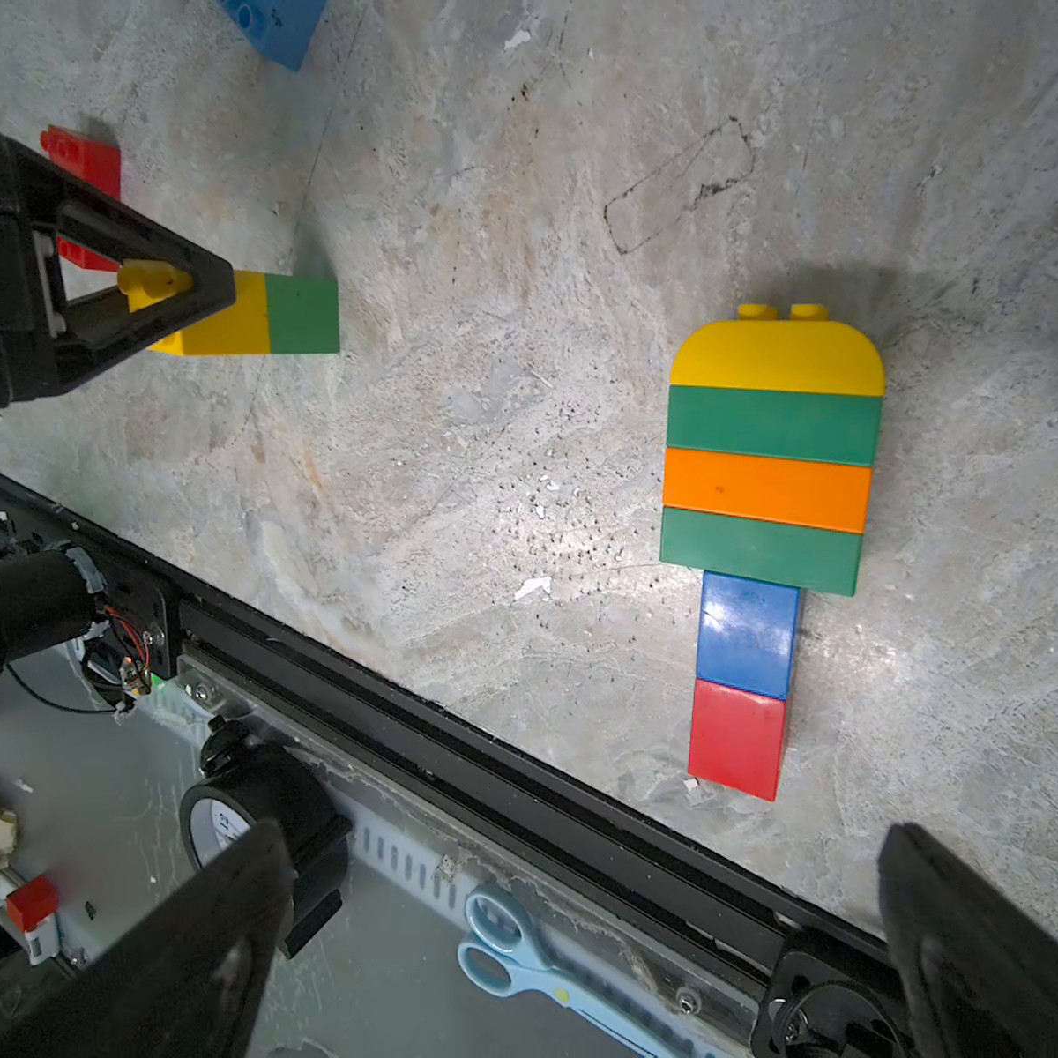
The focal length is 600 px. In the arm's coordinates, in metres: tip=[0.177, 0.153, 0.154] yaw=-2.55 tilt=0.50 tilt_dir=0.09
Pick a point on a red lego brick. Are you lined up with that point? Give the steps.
Red lego brick: pixel (733, 721)
Where the gripper would land: (735, 605)
Error right in the picture ≈ 0.002 m
Error up in the picture ≈ -0.041 m
Picture right, in the arm's axes = (cos(yaw), sin(yaw)) = (cos(-2.55), sin(-2.55)) = (-0.830, -0.558)
Picture up, in the arm's axes = (-sin(yaw), cos(yaw)) = (0.558, -0.830)
Move = error right * picture right + error up * picture up = 0.002 * (-0.830, -0.558) + (-0.041) * (0.558, -0.830) = (-0.025, 0.033) m
Goal = tip + move = (0.177, 0.153) + (-0.025, 0.033) = (0.152, 0.186) m
Length of the move = sqrt((-0.025)^2 + 0.033^2) = 0.041 m
Lined up (within 0.02 m)? 0.041 >= 0.02, so no
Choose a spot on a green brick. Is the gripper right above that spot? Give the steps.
Green brick: pixel (799, 556)
Where the gripper would land: (735, 605)
Error right in the picture ≈ 0.019 m
Error up in the picture ≈ 0.018 m
Picture right, in the arm's axes = (cos(yaw), sin(yaw)) = (cos(-2.55), sin(-2.55)) = (-0.830, -0.558)
Picture up, in the arm's axes = (-sin(yaw), cos(yaw)) = (0.558, -0.830)
Move = error right * picture right + error up * picture up = 0.019 * (-0.830, -0.558) + 0.018 * (0.558, -0.830) = (-0.006, -0.026) m
Goal = tip + move = (0.177, 0.153) + (-0.006, -0.026) = (0.171, 0.127) m
Length of the move = sqrt((-0.006)^2 + (-0.026)^2) = 0.027 m
Lined up (within 0.02 m)? 0.027 >= 0.02, so no
